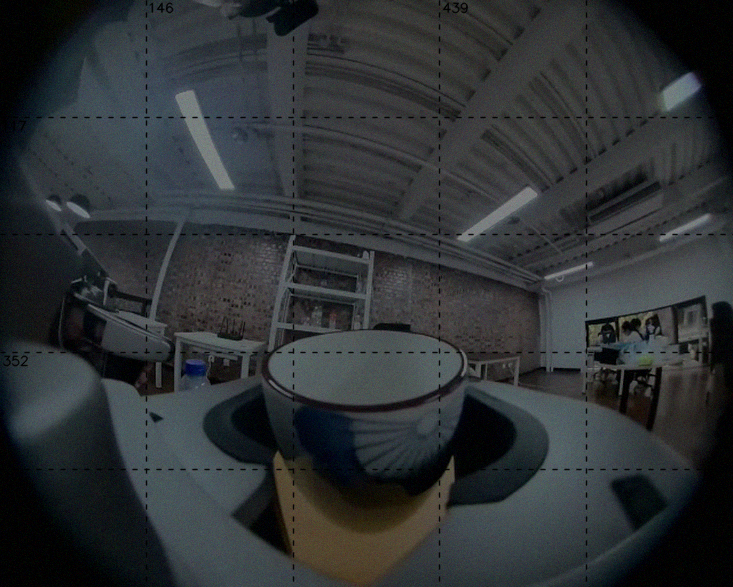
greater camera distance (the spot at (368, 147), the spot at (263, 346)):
The spot at (263, 346).
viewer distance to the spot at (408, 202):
206 centimetres.
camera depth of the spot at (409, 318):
262 centimetres.
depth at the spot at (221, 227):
217 centimetres.
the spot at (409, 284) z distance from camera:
275 centimetres.
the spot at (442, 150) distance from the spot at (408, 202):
78 centimetres.
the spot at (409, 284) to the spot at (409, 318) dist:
53 centimetres.
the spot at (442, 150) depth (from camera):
135 centimetres.
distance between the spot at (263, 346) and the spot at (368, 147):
261 centimetres.
